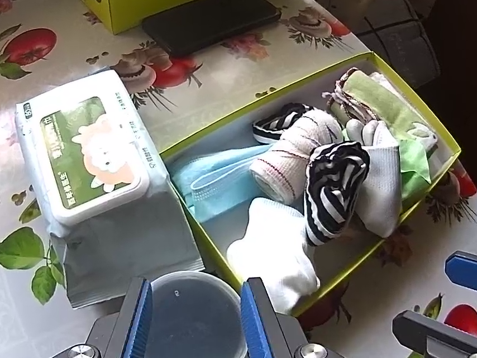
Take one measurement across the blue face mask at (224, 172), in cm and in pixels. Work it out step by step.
True size ~ 4.5 cm
Opposite edges: (217, 152), (235, 205)
Size in the image = sqrt((235 - 217)**2 + (205 - 152)**2) = 56 px
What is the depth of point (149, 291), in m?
0.118
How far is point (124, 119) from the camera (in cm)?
23.3
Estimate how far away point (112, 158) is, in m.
0.215
